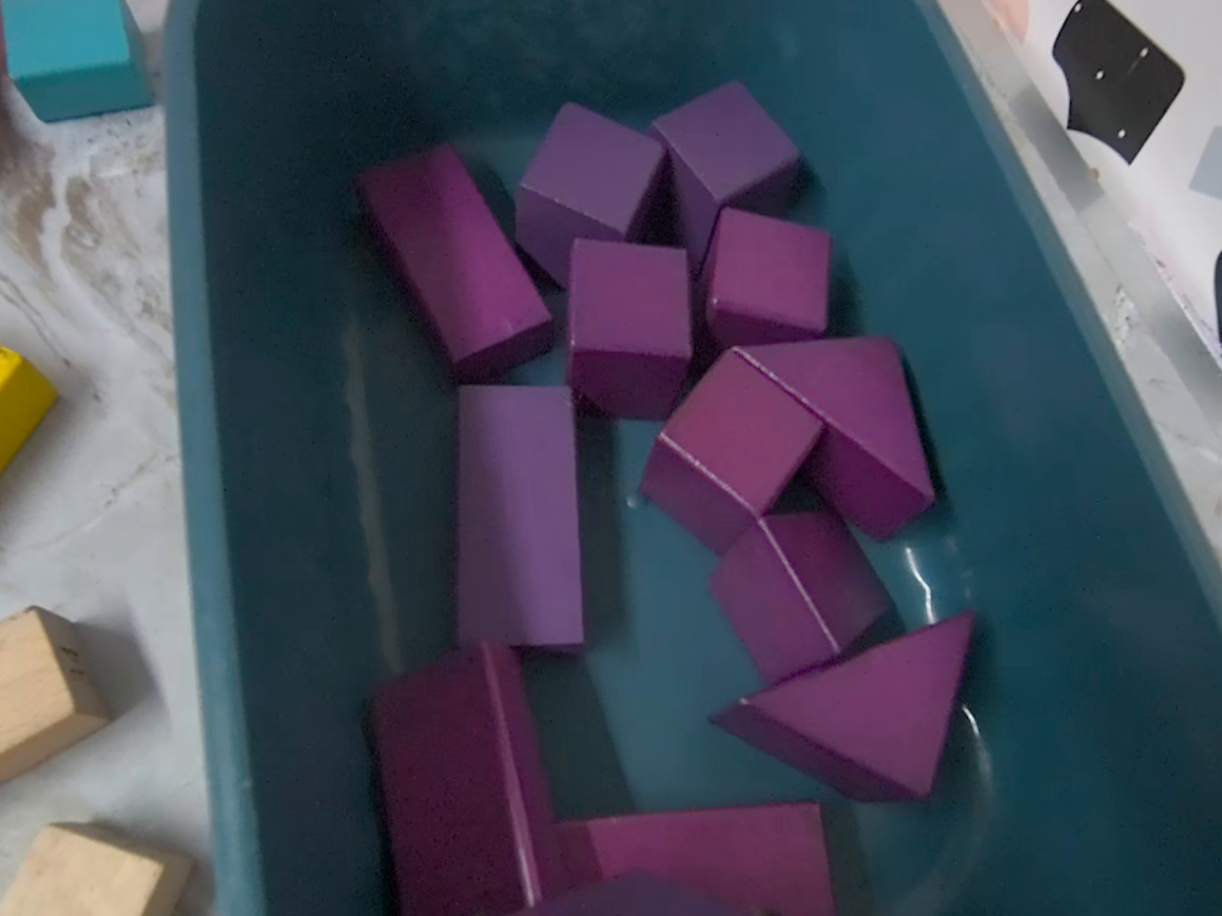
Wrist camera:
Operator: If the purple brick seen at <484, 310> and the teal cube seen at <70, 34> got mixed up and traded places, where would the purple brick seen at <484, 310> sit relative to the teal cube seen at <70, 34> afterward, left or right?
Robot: Left.
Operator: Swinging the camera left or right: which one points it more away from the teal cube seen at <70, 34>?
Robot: Right.
